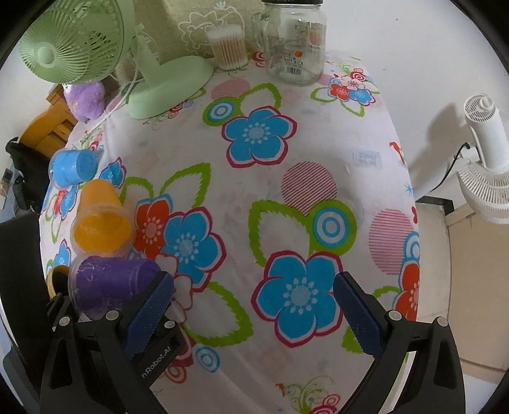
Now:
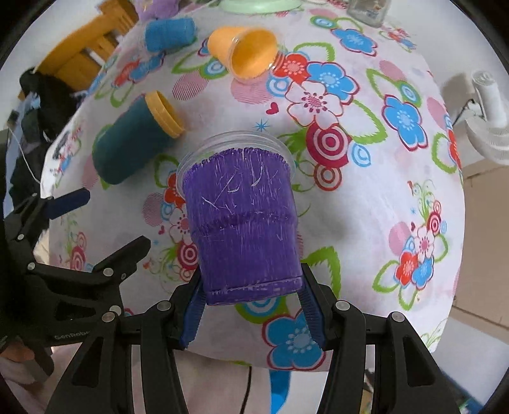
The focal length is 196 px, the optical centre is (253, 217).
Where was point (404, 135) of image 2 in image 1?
[289, 324]
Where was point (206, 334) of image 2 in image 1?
out of view
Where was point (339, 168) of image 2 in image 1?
[184, 367]
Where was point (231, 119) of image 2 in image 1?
hidden
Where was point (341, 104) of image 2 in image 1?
[191, 292]
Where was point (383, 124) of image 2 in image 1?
[250, 316]
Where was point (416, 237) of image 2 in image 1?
out of view
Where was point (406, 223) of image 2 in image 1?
out of view
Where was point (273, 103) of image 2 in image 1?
hidden
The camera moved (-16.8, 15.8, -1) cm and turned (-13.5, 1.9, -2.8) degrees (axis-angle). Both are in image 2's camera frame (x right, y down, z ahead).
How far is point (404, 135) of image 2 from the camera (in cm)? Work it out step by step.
Match in image 1: (289, 324)
Lens distortion: too large to triangulate
Depth ≈ 17.3 cm
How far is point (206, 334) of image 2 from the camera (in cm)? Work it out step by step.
Match in image 1: out of view, so can't triangulate
Depth ≈ 18.4 cm
